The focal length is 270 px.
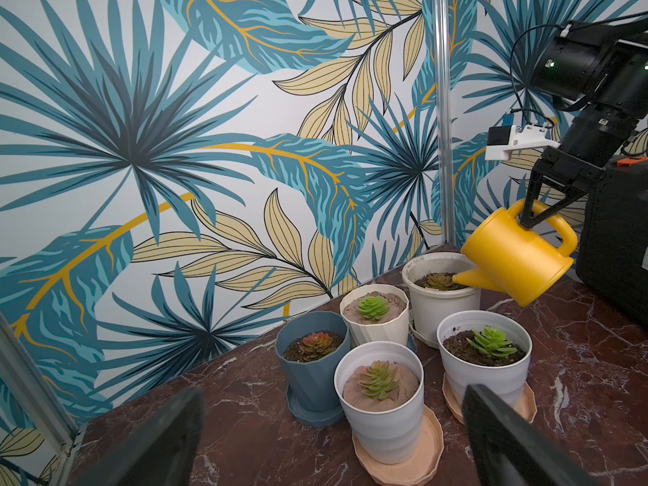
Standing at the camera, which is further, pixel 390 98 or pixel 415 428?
pixel 390 98

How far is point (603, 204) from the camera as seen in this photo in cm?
55.7

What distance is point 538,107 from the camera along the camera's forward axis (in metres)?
0.688

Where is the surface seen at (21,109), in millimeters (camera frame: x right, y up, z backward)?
(-519, 215, -485)

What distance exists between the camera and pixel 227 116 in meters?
0.634

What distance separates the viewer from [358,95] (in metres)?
0.779

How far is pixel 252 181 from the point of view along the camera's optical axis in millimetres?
688

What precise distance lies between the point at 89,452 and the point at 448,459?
25.11 inches

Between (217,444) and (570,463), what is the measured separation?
22.18 inches

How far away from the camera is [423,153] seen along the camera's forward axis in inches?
36.88

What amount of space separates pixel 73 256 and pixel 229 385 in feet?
1.295

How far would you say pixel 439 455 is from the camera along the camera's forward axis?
1.279ft

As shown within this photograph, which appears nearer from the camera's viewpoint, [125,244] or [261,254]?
[125,244]

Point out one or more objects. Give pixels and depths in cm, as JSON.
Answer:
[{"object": "watering can", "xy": [520, 260], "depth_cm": 38.6}]

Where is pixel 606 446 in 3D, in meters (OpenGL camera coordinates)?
(0.388, -0.261, -0.360)

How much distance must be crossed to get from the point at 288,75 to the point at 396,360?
2.135ft

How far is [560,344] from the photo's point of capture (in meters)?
0.517

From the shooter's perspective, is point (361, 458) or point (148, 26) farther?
point (148, 26)
